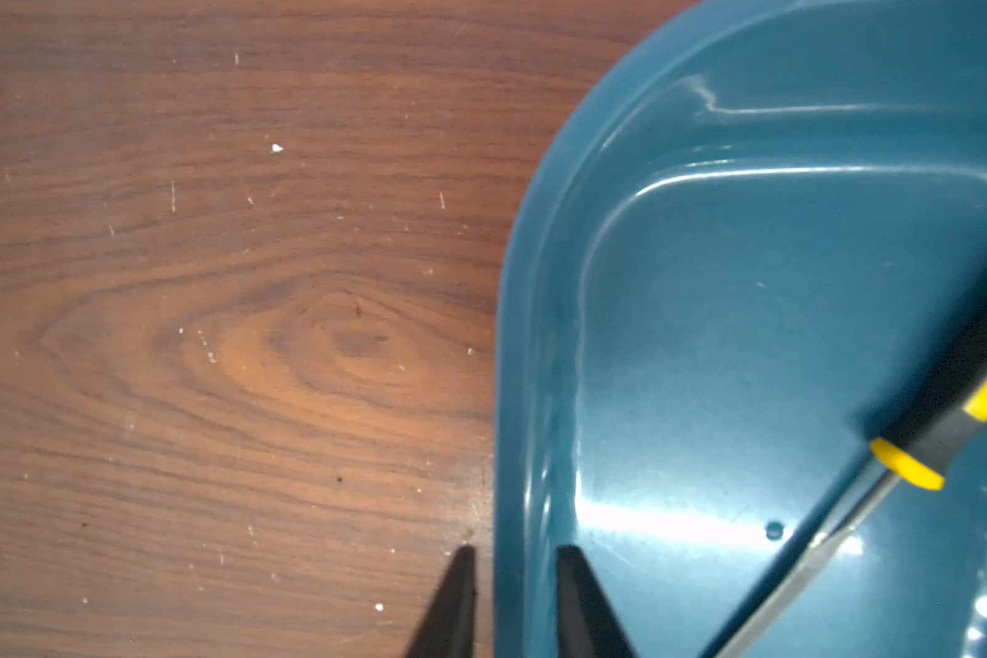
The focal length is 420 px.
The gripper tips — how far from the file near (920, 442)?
around 11.7 cm
